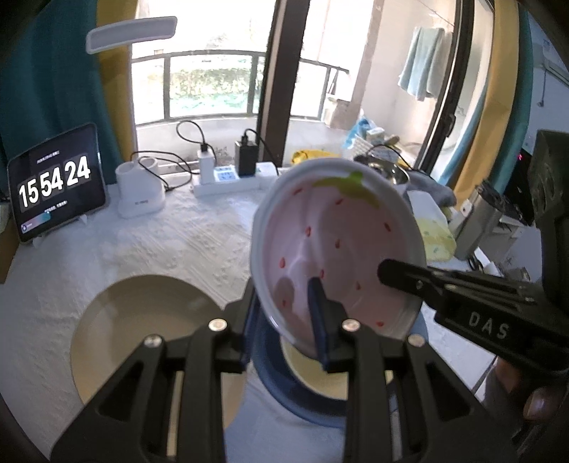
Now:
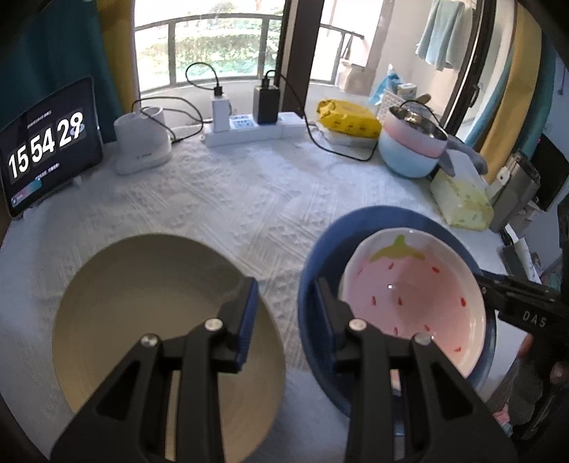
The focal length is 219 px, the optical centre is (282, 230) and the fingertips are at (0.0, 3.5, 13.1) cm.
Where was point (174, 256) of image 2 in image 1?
[169, 293]
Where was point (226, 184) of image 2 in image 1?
[210, 233]
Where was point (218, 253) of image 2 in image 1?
[203, 292]
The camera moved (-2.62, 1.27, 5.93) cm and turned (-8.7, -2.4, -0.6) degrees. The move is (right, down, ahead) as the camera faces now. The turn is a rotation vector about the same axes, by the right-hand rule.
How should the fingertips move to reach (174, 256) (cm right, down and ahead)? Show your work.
In image 1: (169, 293)
Lens distortion: too large to triangulate
Depth by eye ≈ 16.6 cm
Right of the camera ≈ -9.1 cm
Down from the camera ≈ 2.2 cm
From the fingertips = (right, down, depth) - fingertips = (-9.1, 2.2, 16.6) - (0.0, 3.5, 13.1) = (-9.1, -1.3, 3.5) cm
Between the fingers? no
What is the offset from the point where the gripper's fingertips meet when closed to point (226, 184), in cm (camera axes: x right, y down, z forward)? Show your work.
In image 1: (210, 233)
Lens distortion: too large to triangulate
Depth by eye ≈ 27.8 cm
Right of the camera ≈ -7.5 cm
Down from the camera ≈ -6.0 cm
From the fingertips = (right, down, depth) - fingertips = (-7.5, -6.0, 27.8) - (0.0, 3.5, 13.1) = (-7.5, -9.5, 14.7) cm
Between the fingers? no
